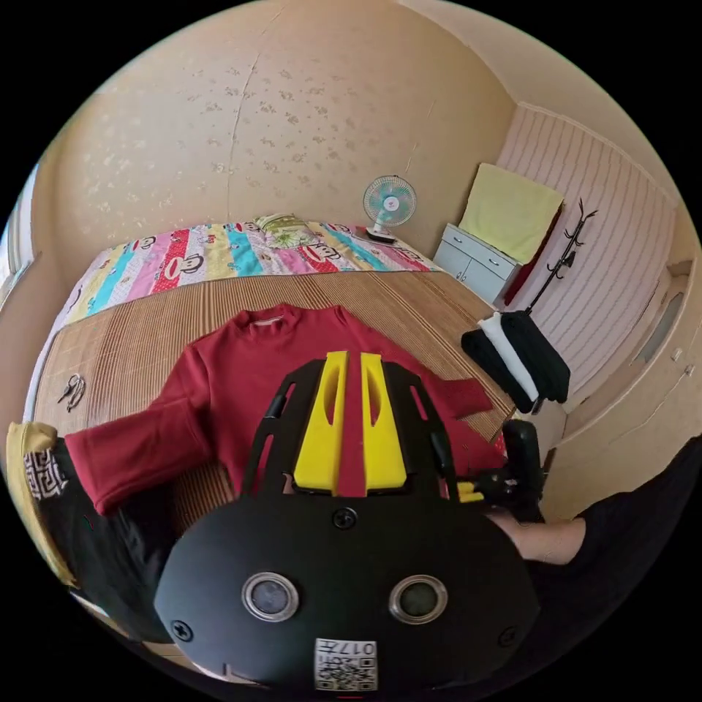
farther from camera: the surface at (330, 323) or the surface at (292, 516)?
surface at (330, 323)
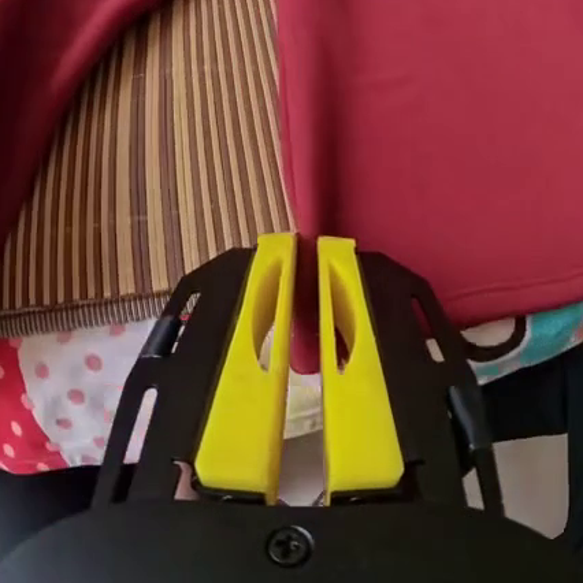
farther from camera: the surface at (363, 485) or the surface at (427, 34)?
surface at (427, 34)
